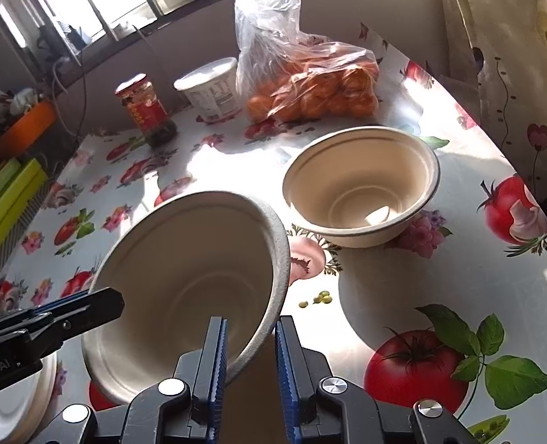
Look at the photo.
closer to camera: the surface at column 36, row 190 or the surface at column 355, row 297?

The surface at column 355, row 297 is closer.

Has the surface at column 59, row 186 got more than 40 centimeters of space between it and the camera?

yes

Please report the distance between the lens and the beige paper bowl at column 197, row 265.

Somewhere near 19.4 centimeters.

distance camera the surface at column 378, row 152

The camera is 27.1 centimeters from the surface at column 378, row 152.

